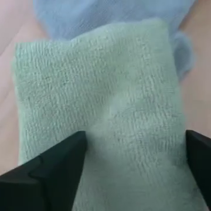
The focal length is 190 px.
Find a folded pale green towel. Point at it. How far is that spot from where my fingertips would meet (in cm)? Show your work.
Where the fingertips would meet: pixel (136, 140), depth ~ 11.0 cm
Folded pale green towel: pixel (106, 105), depth ~ 11.0 cm
Forward = object depth - fingertip depth = 11.0 - 11.0 = 0.0 cm
Right of the fingertips ~ -1.7 cm
Down from the fingertips ~ -2.0 cm
Straight-line distance = sqrt(forward**2 + right**2 + down**2) = sqrt(0.0**2 + (-1.7)**2 + (-2.0)**2) = 2.6 cm
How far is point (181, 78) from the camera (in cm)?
15.7
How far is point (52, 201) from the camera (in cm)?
6.5
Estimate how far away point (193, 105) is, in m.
0.147
